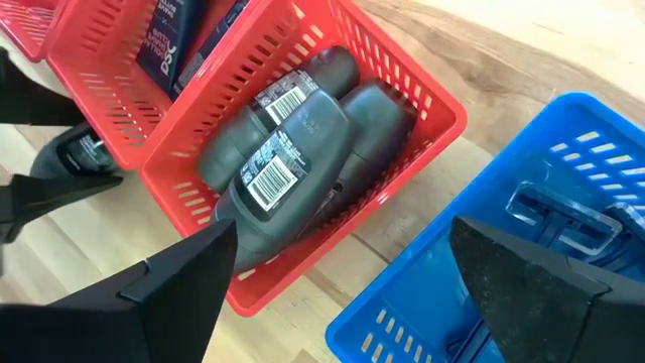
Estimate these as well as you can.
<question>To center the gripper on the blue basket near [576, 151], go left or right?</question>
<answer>right</answer>
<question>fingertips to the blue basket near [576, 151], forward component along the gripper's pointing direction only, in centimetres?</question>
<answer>4.7</answer>
